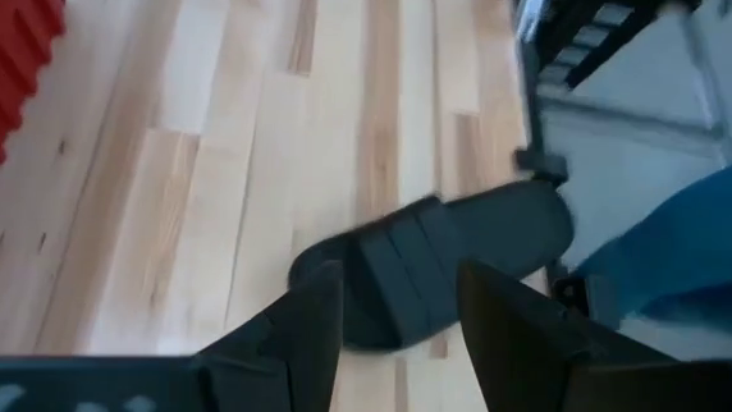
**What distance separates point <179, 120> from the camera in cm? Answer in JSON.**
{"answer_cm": 36}

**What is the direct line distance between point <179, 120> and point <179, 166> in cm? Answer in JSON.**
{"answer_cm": 4}

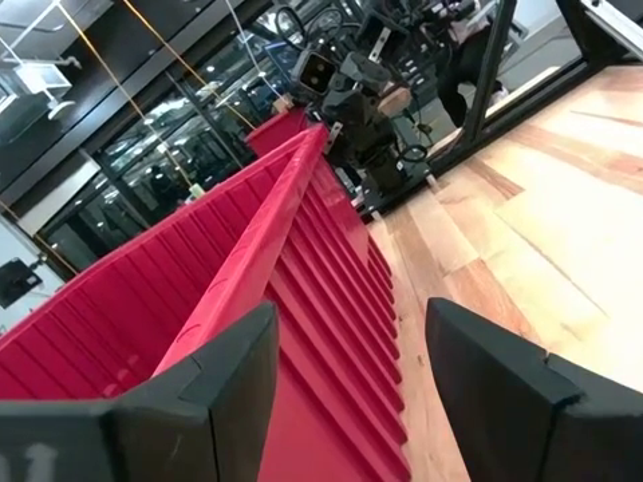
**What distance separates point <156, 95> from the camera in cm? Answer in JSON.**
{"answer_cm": 479}

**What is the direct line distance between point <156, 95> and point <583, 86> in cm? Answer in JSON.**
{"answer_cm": 489}

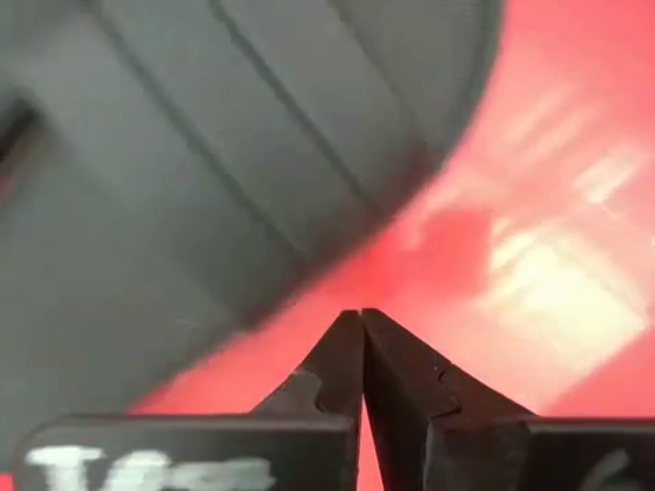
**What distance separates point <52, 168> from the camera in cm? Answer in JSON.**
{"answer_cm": 15}

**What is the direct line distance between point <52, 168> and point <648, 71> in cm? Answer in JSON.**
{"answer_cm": 20}

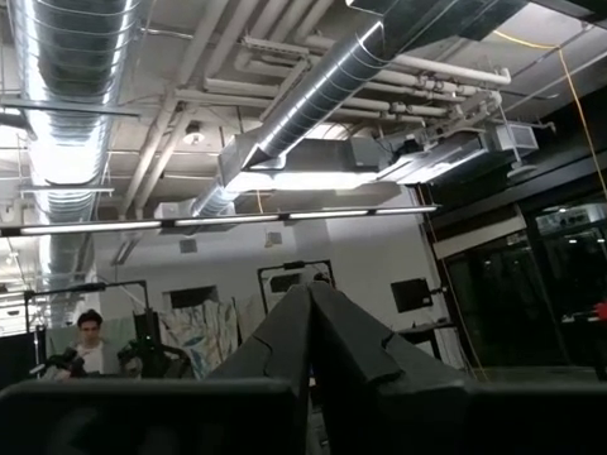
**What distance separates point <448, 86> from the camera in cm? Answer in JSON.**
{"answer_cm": 407}

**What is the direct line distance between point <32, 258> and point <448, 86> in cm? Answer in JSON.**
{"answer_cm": 518}

